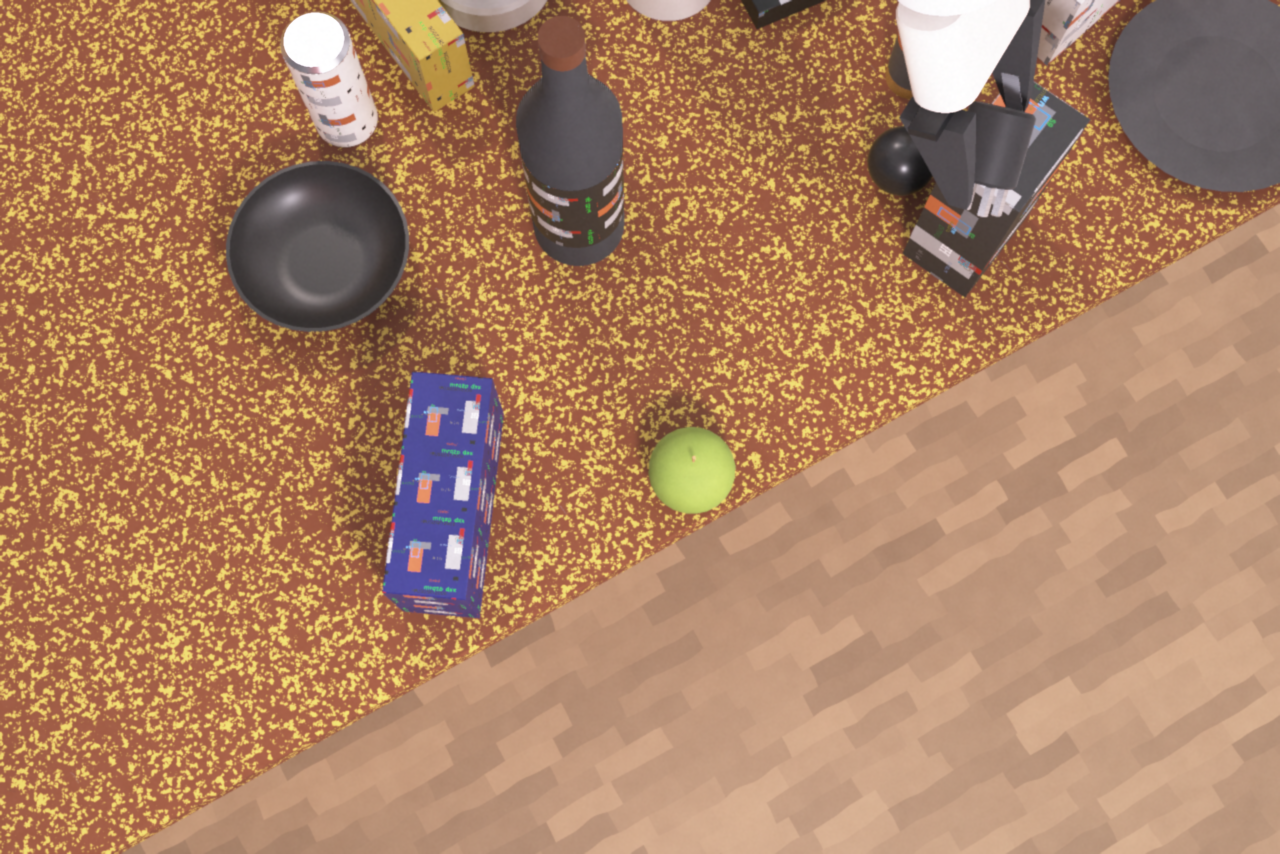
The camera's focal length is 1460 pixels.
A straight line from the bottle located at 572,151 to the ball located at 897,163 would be 1 ft long.
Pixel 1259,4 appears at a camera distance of 4 ft.
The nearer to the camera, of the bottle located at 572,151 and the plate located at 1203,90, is the bottle.
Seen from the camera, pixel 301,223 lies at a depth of 4 ft.
